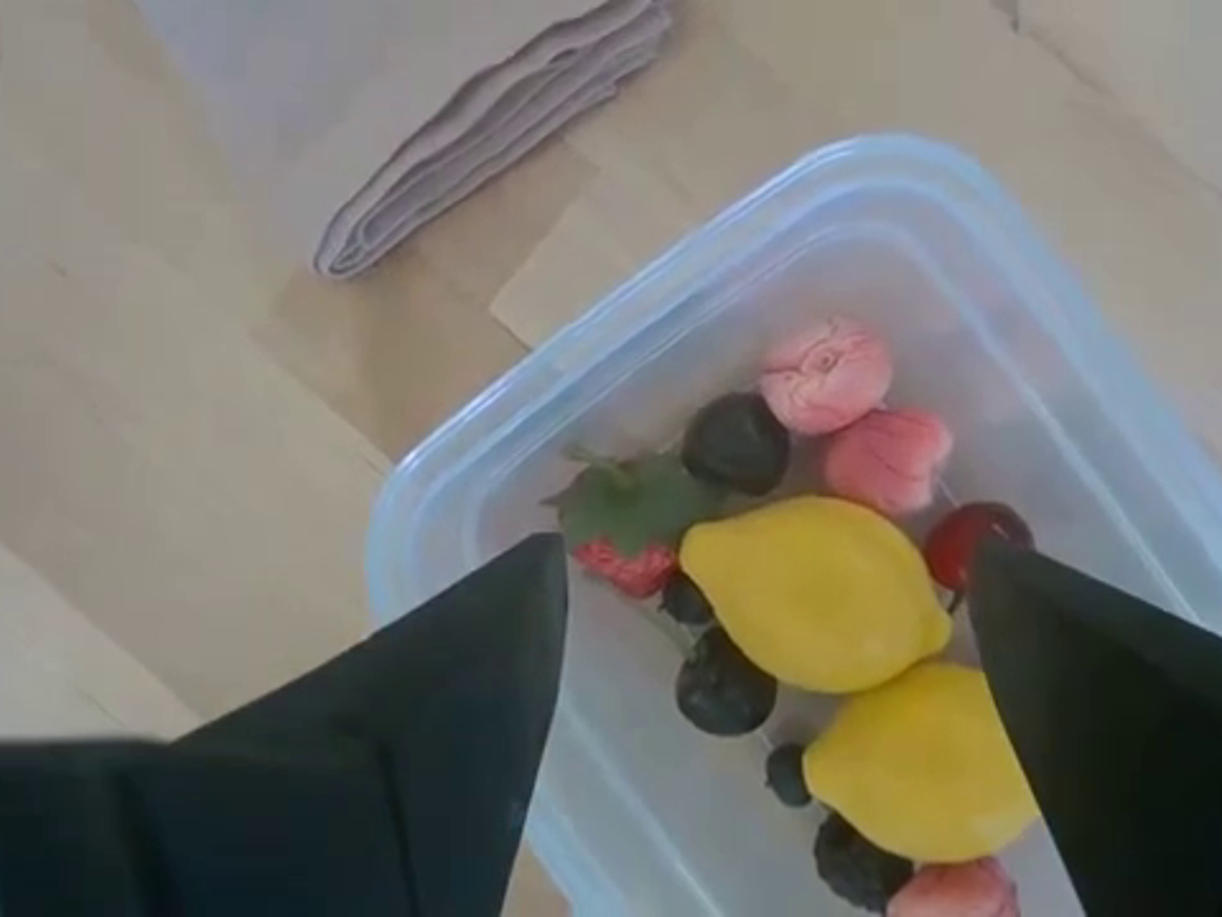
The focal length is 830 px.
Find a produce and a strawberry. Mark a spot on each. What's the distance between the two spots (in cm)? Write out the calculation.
Produce: pixel (805, 569), depth ≈ 16.8 cm
Strawberry: pixel (630, 505), depth ≈ 19.1 cm
Difference in the image plane ≈ 3.9 cm
Depth difference = 19.1 - 16.8 = 2.3 cm
Total distance = √(difference in the image plane² + depth difference²) = √(3.9² + 2.3²) = 4.5 cm
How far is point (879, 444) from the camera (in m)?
0.180
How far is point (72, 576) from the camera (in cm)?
22.3
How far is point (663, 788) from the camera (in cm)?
20.5
